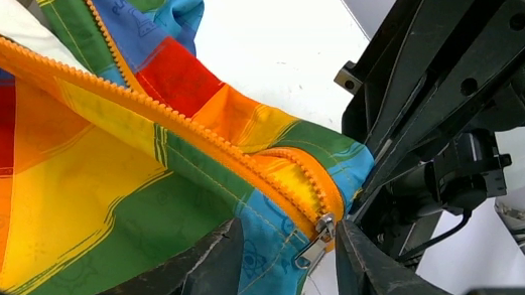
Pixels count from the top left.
If the image is read out row by row starting from the top, is the yellow zipper seen at (133, 98) reached before the small metal zipper slider seen at (312, 254)? Return JSON.
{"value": "yes"}

If you push the yellow zipper seen at (133, 98) sideways from its left side, as seen from the camera, does it move toward the gripper or away from the gripper? Return JSON.
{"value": "toward the gripper"}

If something struck the yellow zipper seen at (133, 98) on its right as seen in the photo, would the yellow zipper seen at (133, 98) move toward the middle or the edge of the frame? Return JSON.
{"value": "the edge"}

When the soft rainbow patchwork fabric jacket seen at (180, 163) is dragged toward the photo's centre, which side of it leads, left or right? Return JSON.
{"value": "right"}

If you cropped inward from the left edge of this photo, which would be cut off first, the soft rainbow patchwork fabric jacket seen at (180, 163) or the small metal zipper slider seen at (312, 254)? Return JSON.
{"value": "the soft rainbow patchwork fabric jacket"}

